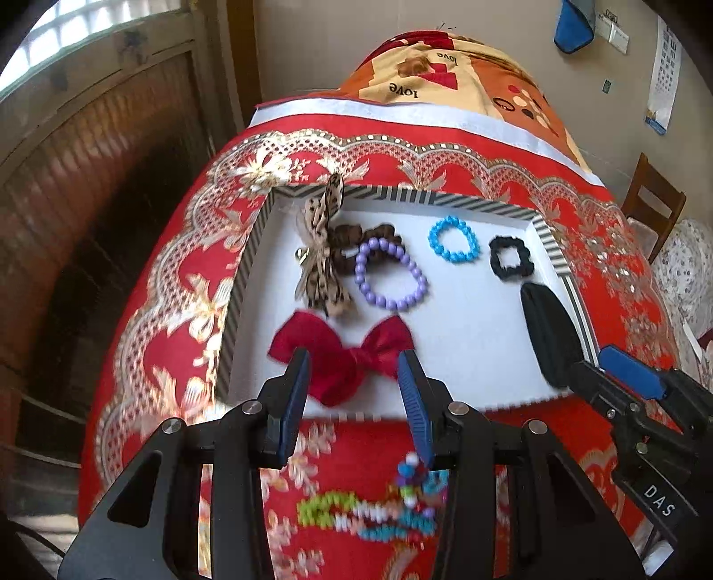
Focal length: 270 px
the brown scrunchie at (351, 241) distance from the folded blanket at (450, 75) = 43 centimeters.
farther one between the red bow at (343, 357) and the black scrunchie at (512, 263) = The black scrunchie.
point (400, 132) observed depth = 36 centimeters.
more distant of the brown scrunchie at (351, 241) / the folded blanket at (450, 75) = The folded blanket.
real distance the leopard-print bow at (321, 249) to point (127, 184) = 36 centimeters.
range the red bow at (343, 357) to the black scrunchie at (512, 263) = 22 centimeters.
